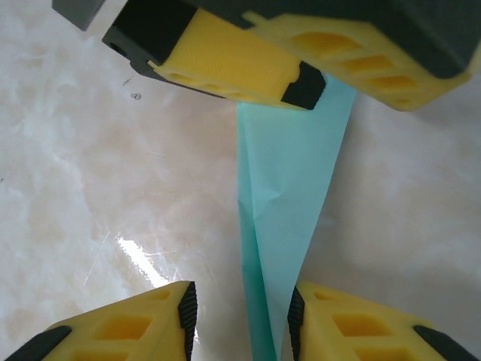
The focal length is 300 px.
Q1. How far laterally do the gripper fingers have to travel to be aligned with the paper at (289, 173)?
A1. 1.9 centimeters right.

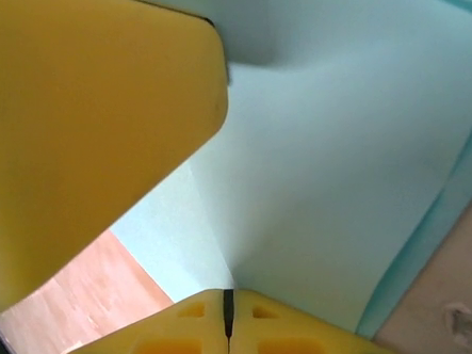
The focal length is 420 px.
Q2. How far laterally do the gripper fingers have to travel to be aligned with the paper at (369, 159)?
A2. 2.0 centimeters right.

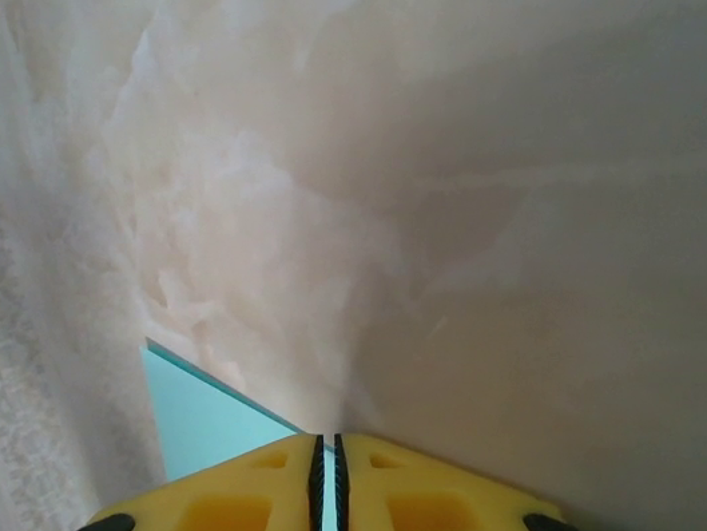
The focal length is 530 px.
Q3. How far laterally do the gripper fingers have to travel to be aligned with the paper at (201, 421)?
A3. 3.3 centimeters left.

